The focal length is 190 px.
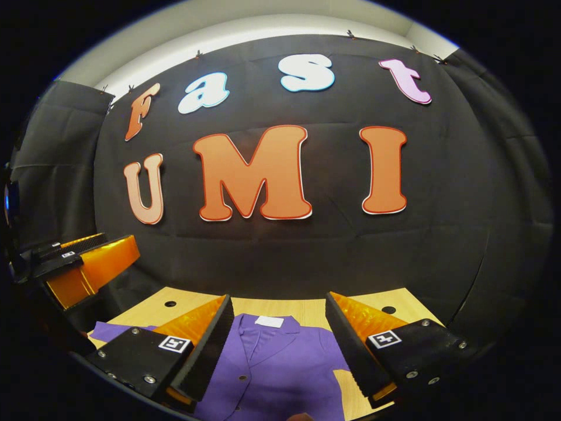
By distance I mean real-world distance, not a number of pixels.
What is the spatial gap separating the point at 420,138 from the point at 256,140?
1.710 feet

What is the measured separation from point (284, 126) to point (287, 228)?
338 millimetres

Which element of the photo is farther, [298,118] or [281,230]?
[281,230]

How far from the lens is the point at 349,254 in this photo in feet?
1.88

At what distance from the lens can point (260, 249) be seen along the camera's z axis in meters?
0.59

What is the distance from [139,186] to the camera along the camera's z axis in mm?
585

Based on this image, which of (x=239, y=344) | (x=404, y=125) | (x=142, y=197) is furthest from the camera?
(x=142, y=197)

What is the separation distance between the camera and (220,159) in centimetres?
51.4

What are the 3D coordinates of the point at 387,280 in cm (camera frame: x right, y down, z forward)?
(42.3, 30.6, 60.0)

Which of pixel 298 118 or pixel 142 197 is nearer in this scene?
pixel 298 118

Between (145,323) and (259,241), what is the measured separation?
55.8 centimetres

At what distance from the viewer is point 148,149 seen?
542mm

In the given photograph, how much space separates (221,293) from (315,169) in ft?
2.14

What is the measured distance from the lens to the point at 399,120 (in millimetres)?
431

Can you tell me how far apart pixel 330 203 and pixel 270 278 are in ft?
1.18

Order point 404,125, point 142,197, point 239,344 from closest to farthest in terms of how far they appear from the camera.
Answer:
point 239,344
point 404,125
point 142,197

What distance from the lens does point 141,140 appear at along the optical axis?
0.54 m

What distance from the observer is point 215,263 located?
2.082 feet

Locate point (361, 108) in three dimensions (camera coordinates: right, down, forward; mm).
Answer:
(242, -343, 441)

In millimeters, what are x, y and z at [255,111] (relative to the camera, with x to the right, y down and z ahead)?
(-71, -333, 481)

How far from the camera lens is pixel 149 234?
2.059 feet

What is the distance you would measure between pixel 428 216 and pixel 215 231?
2.423ft
